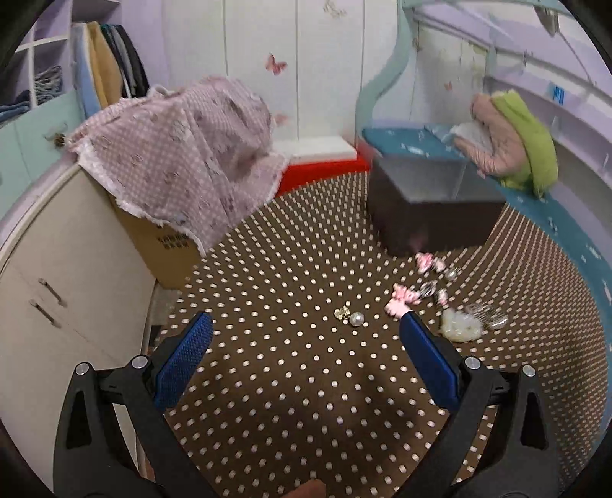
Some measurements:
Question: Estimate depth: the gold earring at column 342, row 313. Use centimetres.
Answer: 18.0 cm.

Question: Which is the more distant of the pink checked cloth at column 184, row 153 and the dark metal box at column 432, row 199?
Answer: The pink checked cloth.

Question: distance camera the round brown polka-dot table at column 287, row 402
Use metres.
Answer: 0.131 m.

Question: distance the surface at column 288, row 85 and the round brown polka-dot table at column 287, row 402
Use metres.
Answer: 1.433 m.

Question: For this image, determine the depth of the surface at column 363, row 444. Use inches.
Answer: 4.2 in.

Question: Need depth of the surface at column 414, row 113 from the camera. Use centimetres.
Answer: 131.8 cm.

